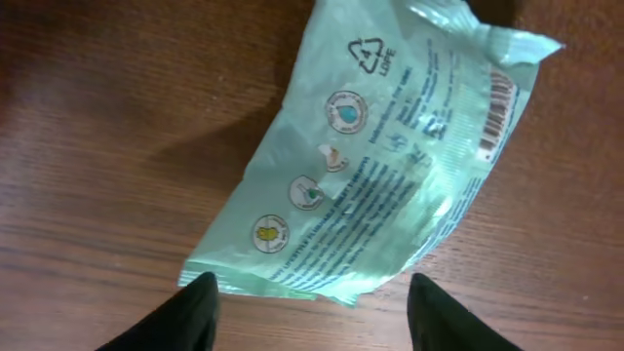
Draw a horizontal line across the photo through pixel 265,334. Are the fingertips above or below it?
above
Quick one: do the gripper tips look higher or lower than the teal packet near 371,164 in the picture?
lower
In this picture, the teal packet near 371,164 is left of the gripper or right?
right
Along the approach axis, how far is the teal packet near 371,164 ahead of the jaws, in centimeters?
2.0
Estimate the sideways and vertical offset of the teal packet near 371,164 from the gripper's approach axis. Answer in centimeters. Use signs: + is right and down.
2.0, -3.3
